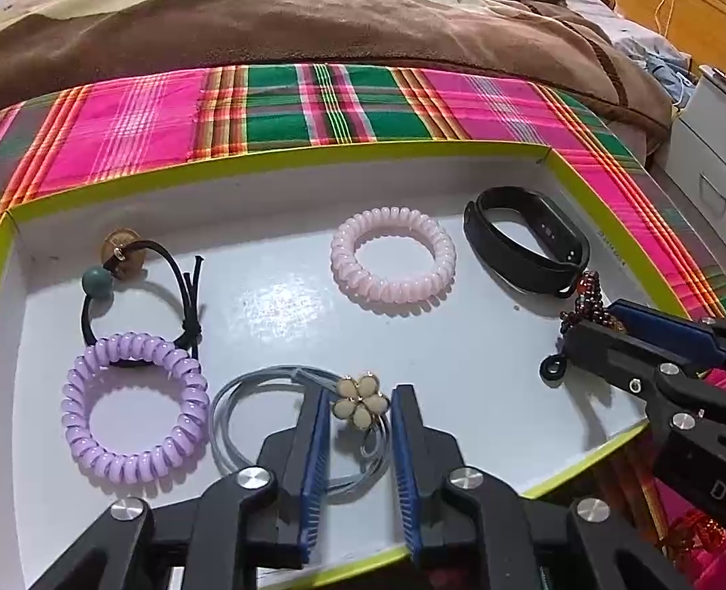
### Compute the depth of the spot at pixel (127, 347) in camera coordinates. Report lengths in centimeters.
12.6 centimeters

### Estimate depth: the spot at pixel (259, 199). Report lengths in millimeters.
174 millimeters

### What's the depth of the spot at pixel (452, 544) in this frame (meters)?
0.061 meters

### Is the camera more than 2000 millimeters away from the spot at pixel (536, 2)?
No

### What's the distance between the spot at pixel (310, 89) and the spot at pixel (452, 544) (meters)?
0.284 meters

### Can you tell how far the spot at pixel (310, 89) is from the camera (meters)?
0.268 meters

